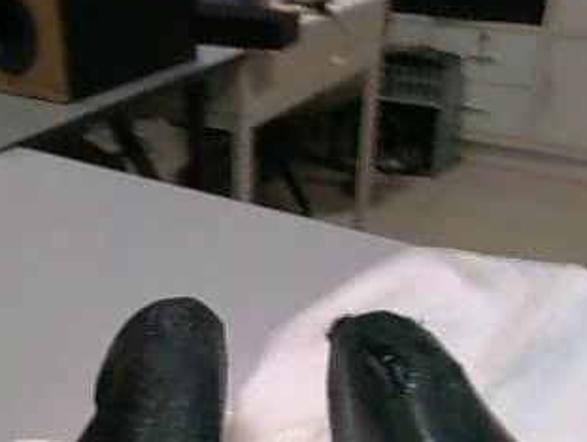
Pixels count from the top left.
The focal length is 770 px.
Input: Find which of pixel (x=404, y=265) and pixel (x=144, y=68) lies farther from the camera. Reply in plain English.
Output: Pixel (x=144, y=68) sits farther back.
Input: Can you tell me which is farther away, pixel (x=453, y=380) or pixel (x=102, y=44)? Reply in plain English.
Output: Farther: pixel (x=102, y=44)
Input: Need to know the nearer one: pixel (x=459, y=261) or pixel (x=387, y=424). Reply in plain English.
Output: Pixel (x=387, y=424), I think.
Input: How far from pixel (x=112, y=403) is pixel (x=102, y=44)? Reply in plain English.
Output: Somewhere around 907 mm.
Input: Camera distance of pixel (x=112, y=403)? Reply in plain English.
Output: That's 76 mm.
